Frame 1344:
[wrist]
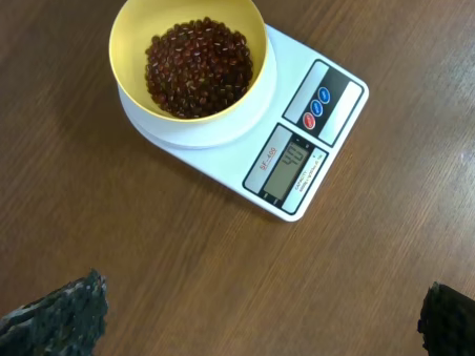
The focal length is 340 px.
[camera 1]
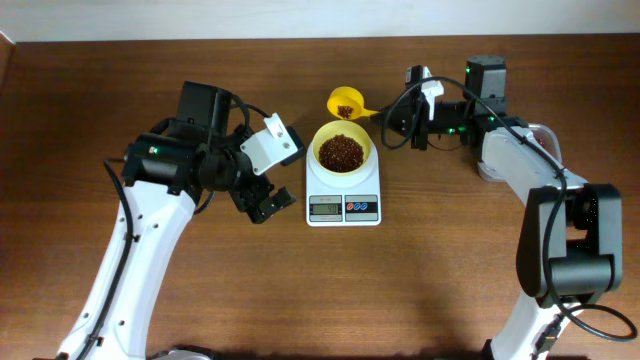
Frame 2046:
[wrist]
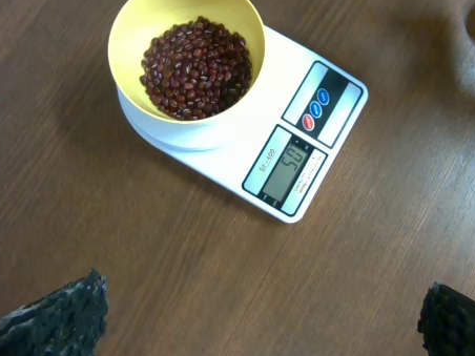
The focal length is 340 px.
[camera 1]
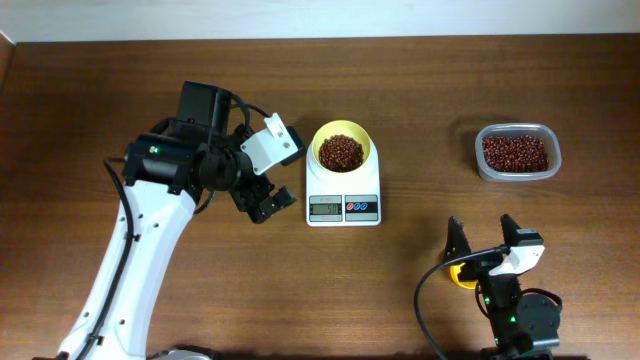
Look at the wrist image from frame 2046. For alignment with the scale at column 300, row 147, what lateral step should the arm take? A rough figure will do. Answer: Right by 0.03 m.
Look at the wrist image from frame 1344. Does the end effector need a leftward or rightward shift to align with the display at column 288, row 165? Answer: Right.
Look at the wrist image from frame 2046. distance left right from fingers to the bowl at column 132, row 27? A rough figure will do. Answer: Left by 0.11 m.
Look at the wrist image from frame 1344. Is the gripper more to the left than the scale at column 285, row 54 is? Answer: Yes.
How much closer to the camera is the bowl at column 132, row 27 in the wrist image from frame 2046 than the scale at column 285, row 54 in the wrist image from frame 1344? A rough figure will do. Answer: 0.05 m.
